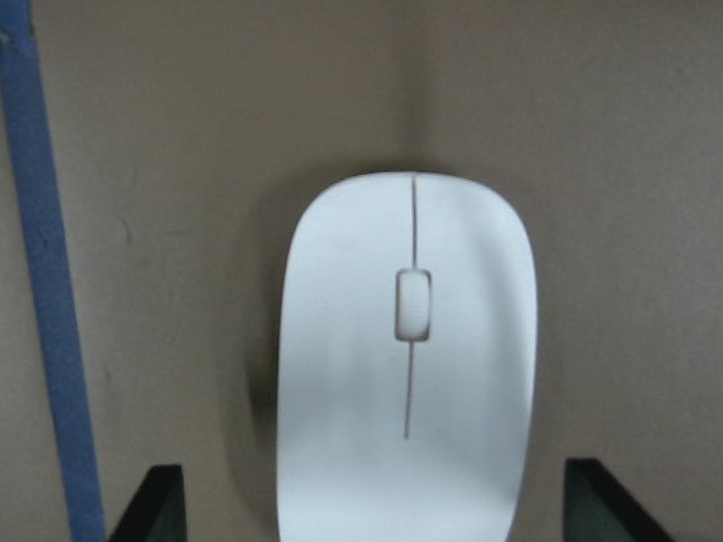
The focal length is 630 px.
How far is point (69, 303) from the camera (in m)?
0.155
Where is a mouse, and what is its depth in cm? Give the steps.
Position in the image: (409, 316)
Edge pixels: (278, 372), (534, 372)
Size in pixels = 534 - 278 = 256 px
Real size ≈ 5.6 cm
Depth = focal length * real size / size in pixels = 630 * 5.6 / 256 = 13.8 cm
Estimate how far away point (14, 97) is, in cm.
14.2
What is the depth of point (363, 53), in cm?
14.0
